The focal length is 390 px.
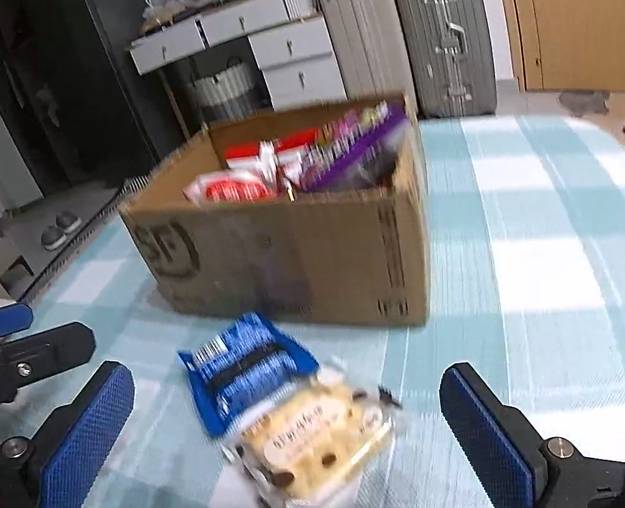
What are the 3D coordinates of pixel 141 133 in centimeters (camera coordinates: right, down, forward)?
(-107.1, -77.6, 218.9)

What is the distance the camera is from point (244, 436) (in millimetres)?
202

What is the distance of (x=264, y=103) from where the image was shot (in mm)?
2156

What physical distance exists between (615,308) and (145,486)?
0.34m

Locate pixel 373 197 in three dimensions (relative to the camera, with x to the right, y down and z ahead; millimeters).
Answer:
(31, -28, 190)

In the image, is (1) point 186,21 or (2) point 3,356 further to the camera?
(1) point 186,21

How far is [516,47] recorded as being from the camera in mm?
1817

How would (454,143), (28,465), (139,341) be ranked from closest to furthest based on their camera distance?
1. (28,465)
2. (139,341)
3. (454,143)

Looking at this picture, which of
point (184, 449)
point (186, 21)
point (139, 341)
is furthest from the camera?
point (186, 21)

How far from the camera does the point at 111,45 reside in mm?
1865

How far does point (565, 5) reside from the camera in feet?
5.03

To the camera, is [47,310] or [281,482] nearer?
[281,482]

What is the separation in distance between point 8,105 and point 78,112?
2.592ft

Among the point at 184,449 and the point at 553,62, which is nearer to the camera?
the point at 184,449

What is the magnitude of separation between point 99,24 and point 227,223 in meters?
2.39

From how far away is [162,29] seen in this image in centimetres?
173.1

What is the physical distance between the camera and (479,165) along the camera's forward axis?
40.3 cm

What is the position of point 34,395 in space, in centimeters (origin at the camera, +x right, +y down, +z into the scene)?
(-25.9, 13.3, 27.4)

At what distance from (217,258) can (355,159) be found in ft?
0.37

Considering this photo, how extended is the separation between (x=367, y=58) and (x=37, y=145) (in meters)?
2.57

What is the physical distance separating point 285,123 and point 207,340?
21.2cm

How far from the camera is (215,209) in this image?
22.4 cm

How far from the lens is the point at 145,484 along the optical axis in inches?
7.73
